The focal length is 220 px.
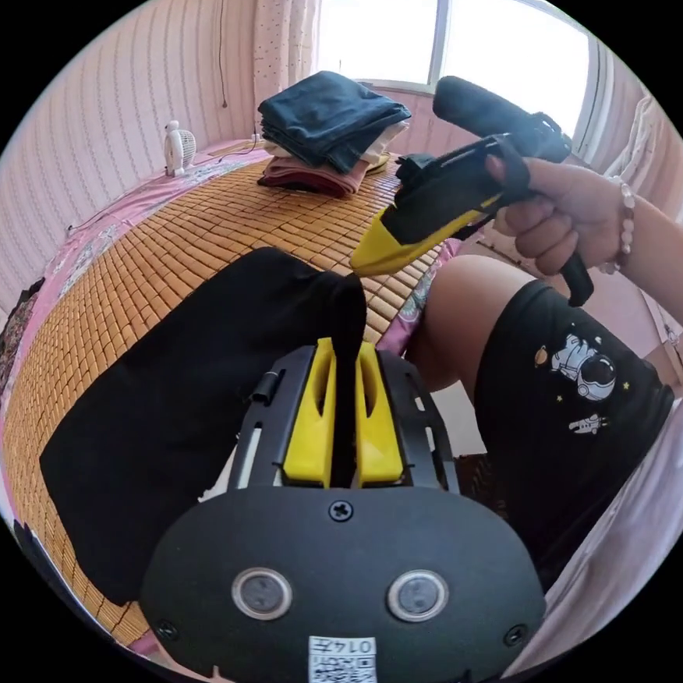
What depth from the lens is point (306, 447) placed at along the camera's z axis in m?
0.07

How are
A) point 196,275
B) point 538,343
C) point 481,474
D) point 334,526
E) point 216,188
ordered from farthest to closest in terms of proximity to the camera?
1. point 216,188
2. point 196,275
3. point 481,474
4. point 538,343
5. point 334,526

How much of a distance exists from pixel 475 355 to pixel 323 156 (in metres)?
0.43

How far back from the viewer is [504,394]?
0.526 feet

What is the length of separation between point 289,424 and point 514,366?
0.19m

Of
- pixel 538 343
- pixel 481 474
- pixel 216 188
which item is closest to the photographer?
pixel 538 343

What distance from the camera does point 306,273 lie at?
0.26 m

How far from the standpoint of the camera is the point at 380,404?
0.08 metres

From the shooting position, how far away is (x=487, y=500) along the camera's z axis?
0.18 metres

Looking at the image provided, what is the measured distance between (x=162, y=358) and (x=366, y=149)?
51.2cm

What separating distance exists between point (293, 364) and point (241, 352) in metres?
0.14

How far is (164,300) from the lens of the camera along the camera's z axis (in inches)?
10.72

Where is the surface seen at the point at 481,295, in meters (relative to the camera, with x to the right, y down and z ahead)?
(0.151, -0.049, 0.205)

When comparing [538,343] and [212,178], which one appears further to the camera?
[212,178]

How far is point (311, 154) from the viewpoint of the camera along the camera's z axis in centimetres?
34.0

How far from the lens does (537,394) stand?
0.433 feet

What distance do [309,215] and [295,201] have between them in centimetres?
8.4

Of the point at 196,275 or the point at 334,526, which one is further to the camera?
the point at 196,275

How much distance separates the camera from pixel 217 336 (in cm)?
21.7

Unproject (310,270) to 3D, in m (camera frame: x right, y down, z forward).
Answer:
(-0.039, -0.090, 0.267)

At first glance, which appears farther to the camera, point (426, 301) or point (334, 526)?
point (426, 301)

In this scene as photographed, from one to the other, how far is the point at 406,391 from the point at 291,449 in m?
0.05

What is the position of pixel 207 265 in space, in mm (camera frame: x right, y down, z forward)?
(-218, -122, 307)
